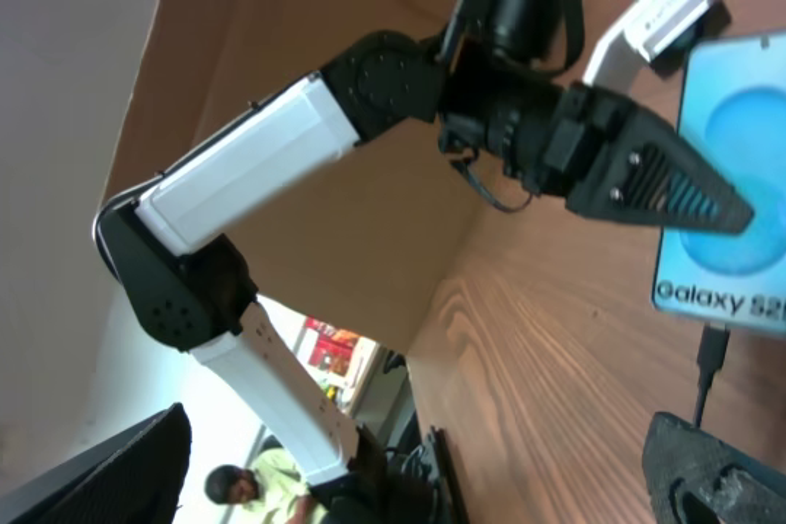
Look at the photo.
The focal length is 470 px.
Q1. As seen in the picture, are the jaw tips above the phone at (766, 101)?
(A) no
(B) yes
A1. (A) no

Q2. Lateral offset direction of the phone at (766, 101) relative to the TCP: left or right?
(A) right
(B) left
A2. (A) right

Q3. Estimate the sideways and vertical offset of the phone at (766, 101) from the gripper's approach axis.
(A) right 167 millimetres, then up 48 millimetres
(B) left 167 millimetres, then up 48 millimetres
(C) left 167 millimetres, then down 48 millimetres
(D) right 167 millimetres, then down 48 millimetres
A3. (A) right 167 millimetres, then up 48 millimetres

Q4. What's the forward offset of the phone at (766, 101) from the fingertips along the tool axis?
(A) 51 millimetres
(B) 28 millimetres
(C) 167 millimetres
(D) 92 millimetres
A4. (C) 167 millimetres

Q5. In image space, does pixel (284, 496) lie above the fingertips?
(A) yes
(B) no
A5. (B) no

